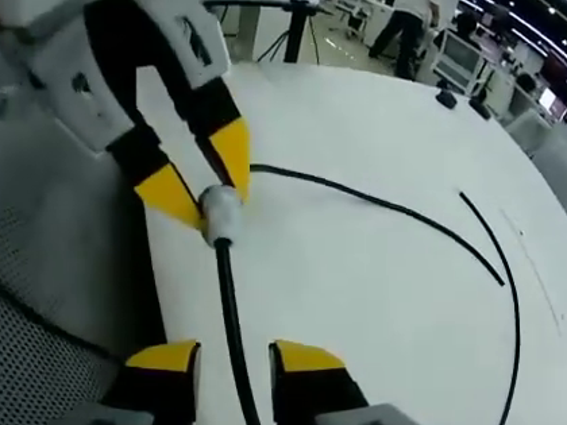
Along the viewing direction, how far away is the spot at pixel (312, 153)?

364 millimetres

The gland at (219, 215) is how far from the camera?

130 millimetres

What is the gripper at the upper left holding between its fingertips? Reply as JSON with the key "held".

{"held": "grey cylindrical piece with a black cable coming out of it"}

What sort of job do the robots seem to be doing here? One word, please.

Cabling

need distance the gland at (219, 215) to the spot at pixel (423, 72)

3604 millimetres

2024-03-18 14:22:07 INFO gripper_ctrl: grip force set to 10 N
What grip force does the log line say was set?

The log line says the grip force was set to 10 N.

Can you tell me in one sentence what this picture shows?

Two robot grippers with yellow fingertips are working over a white table with black cables on it, one of them pinching a grey cylindrical piece attached to a cable, with a busy indoor workspace behind.

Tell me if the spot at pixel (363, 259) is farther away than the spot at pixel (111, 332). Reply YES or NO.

YES

